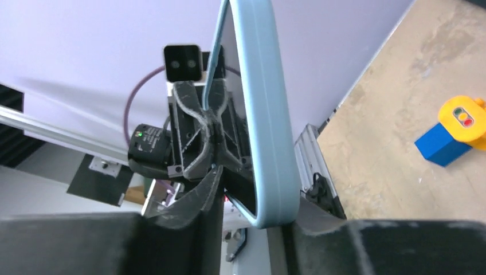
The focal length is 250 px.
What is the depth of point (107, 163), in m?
1.115
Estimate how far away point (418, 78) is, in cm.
39.1
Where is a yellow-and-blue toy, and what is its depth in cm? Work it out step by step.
Location: (456, 136)
Edges: (443, 105), (462, 154)
Span in the image = √((462 − 443)² + (154 − 105)²) = 53 px
True span ≈ 6.1 cm
Distance = focal length × true span / span in the image = 250 × 6.1 / 53 = 28.8 cm
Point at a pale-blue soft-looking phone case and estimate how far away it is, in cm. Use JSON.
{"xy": [275, 170], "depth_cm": 6.8}
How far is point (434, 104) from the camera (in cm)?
34.9
